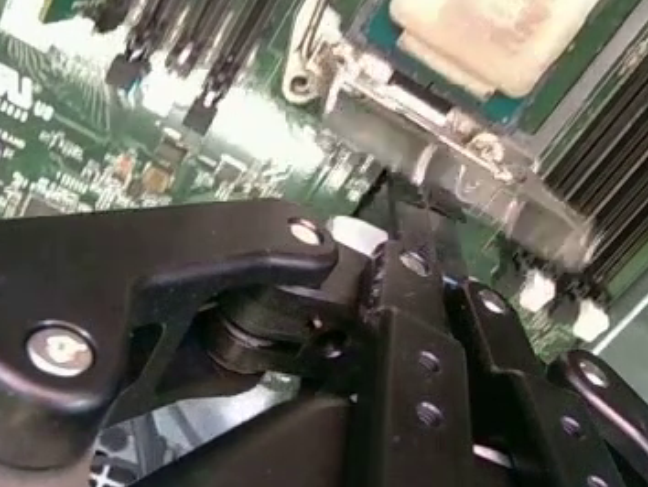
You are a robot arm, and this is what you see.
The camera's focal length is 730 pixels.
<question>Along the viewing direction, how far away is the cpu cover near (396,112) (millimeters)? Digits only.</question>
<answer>190</answer>
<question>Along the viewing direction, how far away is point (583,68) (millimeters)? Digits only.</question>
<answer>186</answer>
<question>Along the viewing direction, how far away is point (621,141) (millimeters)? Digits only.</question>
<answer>195</answer>
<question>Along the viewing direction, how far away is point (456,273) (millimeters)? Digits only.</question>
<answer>140</answer>
